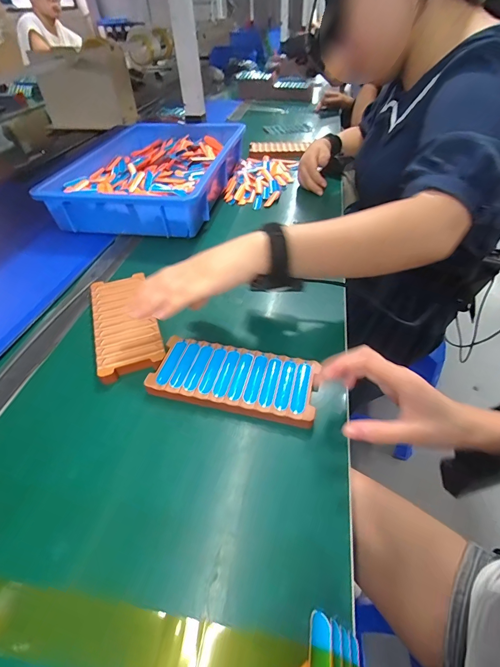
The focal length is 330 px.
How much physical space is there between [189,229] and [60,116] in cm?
98.0

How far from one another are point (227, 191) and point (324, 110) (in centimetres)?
89.8

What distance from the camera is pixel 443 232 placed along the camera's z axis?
368 millimetres

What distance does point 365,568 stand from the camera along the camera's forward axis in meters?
0.42

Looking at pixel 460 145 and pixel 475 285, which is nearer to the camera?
pixel 460 145

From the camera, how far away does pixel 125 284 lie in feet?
1.54

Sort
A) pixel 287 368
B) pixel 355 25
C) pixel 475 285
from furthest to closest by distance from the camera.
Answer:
pixel 475 285 → pixel 355 25 → pixel 287 368

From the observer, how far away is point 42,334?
418 millimetres

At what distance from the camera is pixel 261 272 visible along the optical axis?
358mm

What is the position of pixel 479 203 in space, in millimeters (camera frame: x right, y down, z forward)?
(258, -147, 375)

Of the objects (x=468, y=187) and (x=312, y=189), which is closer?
(x=468, y=187)

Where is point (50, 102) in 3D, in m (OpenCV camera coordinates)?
(-0.657, -0.761, 1.098)

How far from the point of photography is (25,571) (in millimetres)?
234

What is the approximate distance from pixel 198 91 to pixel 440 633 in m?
1.04

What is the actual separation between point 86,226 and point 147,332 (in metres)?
0.31

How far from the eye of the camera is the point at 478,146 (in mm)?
358

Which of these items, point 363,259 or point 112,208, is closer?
point 363,259

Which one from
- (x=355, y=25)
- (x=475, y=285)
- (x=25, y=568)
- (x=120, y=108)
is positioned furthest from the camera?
(x=120, y=108)

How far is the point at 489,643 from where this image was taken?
1.073ft

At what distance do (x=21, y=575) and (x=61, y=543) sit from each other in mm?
28

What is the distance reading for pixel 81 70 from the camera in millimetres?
1033

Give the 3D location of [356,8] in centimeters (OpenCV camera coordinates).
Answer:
(16.0, -48.7, 50.0)

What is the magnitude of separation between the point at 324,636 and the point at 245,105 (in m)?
1.51
